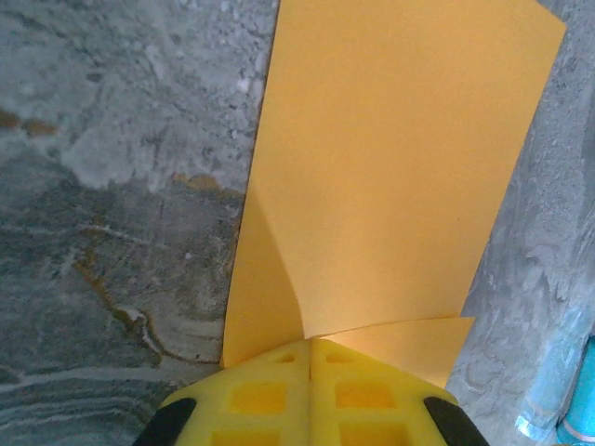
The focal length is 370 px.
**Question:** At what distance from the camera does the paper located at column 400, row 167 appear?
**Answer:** The camera is 92 millimetres from the paper located at column 400, row 167.

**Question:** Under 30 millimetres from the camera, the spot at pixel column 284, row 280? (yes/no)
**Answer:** no

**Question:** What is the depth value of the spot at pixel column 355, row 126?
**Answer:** I'd estimate 78 millimetres.

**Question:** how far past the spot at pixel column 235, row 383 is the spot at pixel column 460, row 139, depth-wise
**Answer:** The spot at pixel column 460, row 139 sits 36 millimetres further back.

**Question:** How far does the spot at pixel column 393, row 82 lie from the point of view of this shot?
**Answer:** It's roughly 81 millimetres from the lens.

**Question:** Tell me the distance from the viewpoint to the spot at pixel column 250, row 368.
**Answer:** 74 millimetres, roughly.

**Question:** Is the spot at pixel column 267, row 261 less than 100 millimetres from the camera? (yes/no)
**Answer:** yes

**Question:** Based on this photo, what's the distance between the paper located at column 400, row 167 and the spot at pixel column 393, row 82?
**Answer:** Estimated: 21 millimetres.

